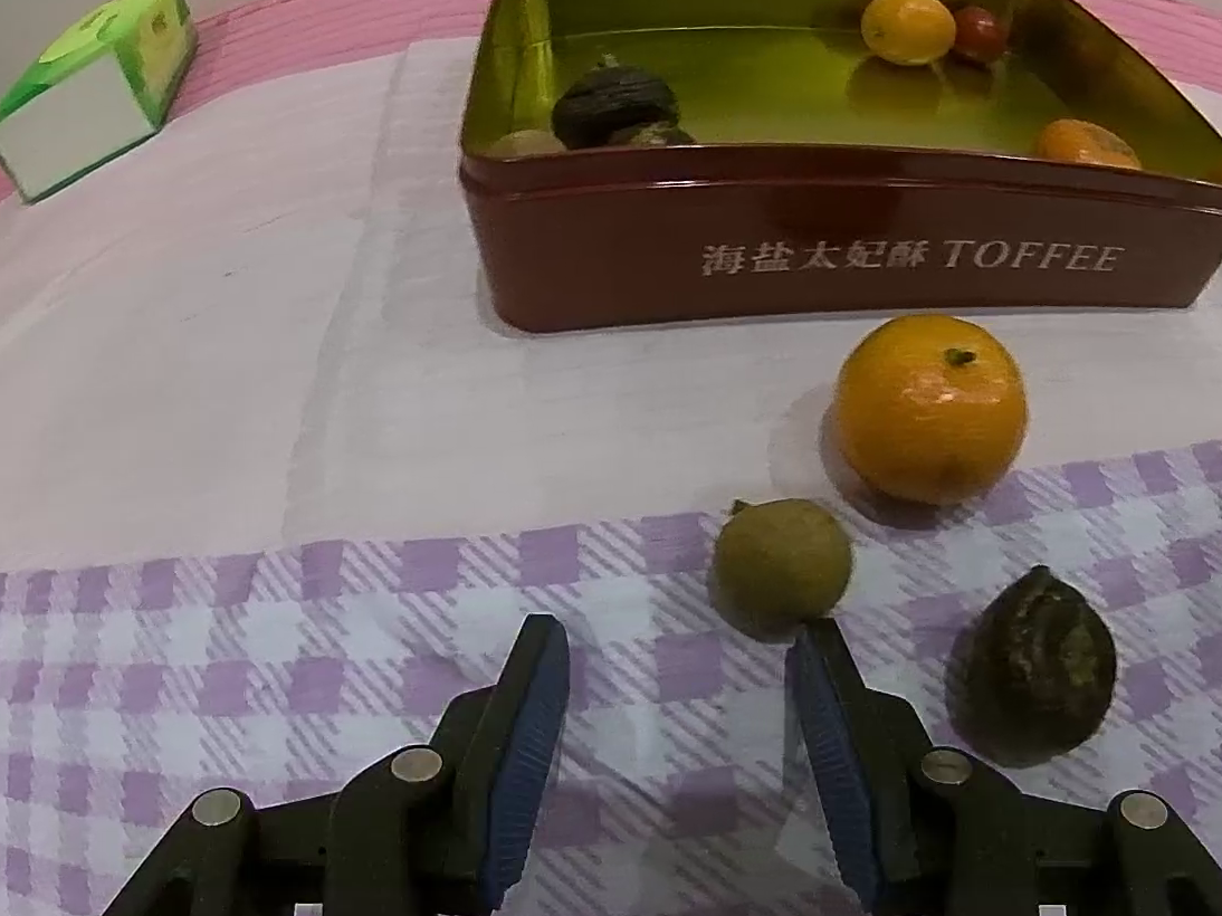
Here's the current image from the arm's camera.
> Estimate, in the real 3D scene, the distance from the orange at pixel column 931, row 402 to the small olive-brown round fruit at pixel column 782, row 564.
Roughly 4.2 cm.
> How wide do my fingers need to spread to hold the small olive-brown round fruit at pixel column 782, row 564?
Roughly 2.5 cm.
